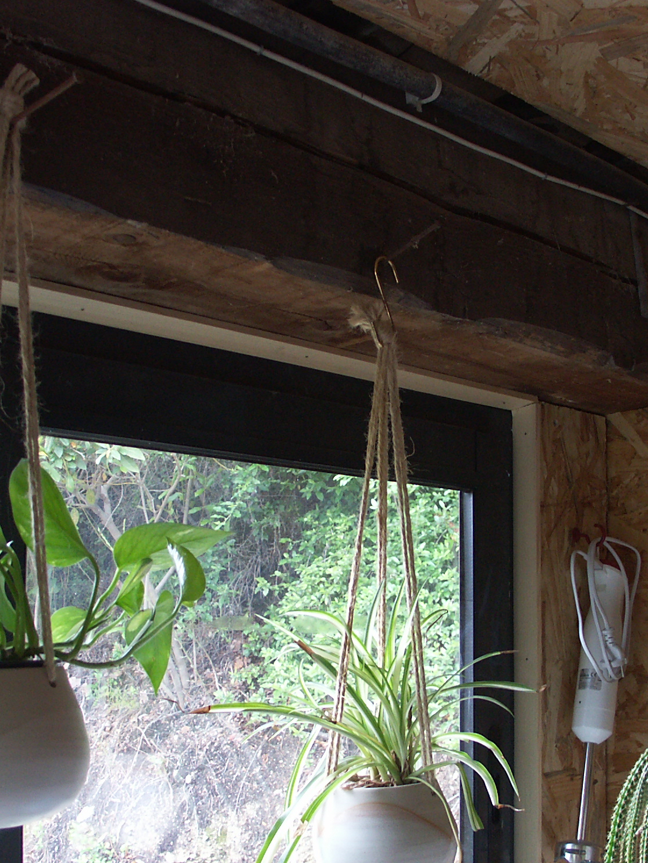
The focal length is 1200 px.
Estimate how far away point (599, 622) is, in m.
1.475
